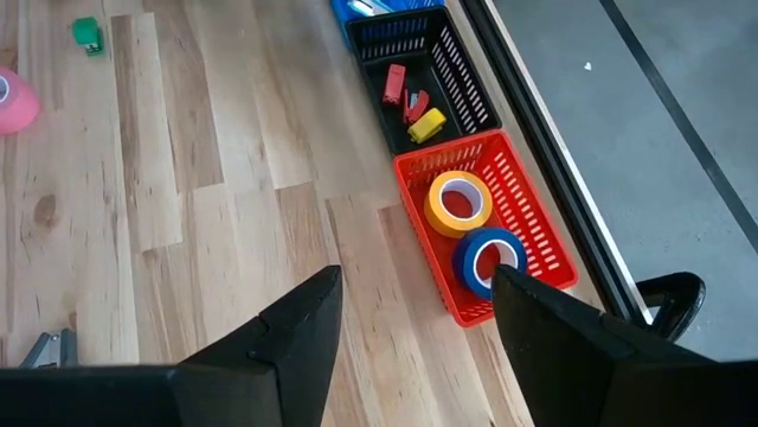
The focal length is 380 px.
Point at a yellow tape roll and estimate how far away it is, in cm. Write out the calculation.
Location: (456, 182)
Edges: (442, 173), (470, 229)
Size in pixels = sqrt((470 - 442)^2 + (229 - 173)^2) = 63 px
True size ≈ 6.0 cm
Distance from the camera = focal length * true size / size in pixels = 380 * 6.0 / 63 = 36.2 cm
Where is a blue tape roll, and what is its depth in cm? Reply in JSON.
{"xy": [480, 237], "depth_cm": 33.0}
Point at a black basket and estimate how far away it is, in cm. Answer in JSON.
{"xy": [411, 39], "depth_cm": 42.7}
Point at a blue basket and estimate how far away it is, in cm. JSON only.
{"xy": [344, 17], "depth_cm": 38.9}
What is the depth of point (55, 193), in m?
0.35
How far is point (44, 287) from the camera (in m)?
0.32
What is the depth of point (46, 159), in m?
0.36
